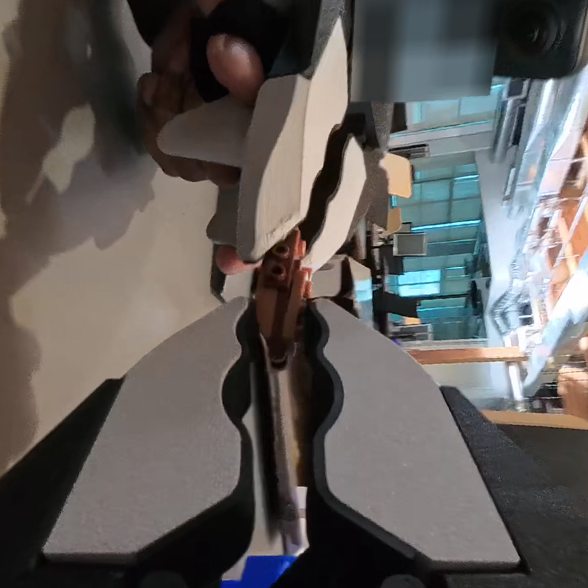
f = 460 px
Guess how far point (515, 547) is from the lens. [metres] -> 0.06 metres
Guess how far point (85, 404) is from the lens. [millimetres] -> 86 millimetres
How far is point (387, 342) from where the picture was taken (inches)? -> 4 inches
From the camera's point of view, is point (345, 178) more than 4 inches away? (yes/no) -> Yes
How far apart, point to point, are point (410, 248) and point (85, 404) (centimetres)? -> 481 centimetres
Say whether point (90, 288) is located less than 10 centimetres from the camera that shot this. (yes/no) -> No
